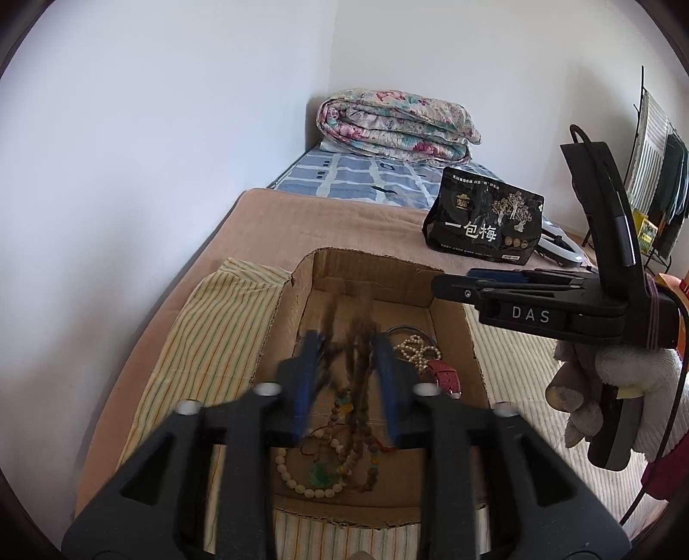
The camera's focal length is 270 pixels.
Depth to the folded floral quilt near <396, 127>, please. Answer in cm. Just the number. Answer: 101.6
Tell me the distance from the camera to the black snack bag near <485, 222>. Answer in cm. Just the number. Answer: 43.1
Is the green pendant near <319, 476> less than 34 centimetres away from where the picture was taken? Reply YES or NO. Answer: YES.
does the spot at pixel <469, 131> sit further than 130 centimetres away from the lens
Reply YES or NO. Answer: NO.
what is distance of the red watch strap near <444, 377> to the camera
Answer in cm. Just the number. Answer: 18.8
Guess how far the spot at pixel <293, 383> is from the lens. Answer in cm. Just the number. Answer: 8.2
